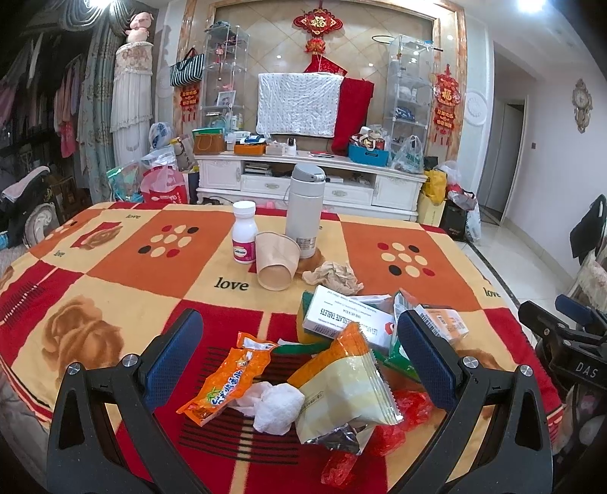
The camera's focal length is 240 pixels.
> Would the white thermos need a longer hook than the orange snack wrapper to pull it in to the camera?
Yes
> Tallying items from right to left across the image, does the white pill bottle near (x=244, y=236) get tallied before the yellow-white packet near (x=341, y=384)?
No
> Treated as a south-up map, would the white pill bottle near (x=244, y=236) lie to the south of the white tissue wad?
Yes
